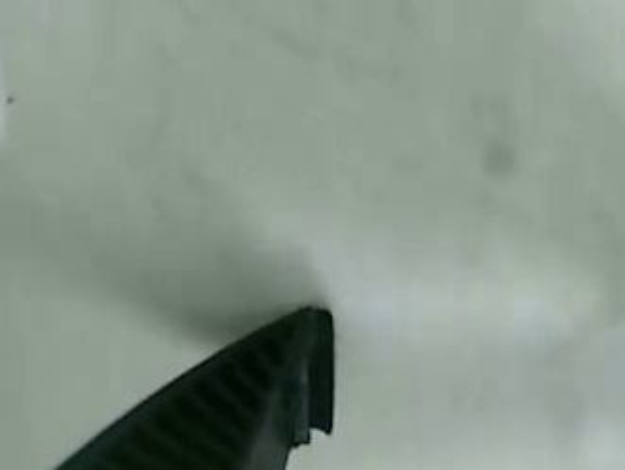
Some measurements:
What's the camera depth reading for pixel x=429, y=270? Roughly 0.120 m.
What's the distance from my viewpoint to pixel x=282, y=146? Roughly 0.116 m.
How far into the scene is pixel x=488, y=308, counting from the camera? Roughly 0.121 m.
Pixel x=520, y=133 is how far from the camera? Roughly 0.110 m.
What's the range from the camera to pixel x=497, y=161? Roughly 0.112 m.
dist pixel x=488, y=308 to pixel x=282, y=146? Roughly 0.038 m.
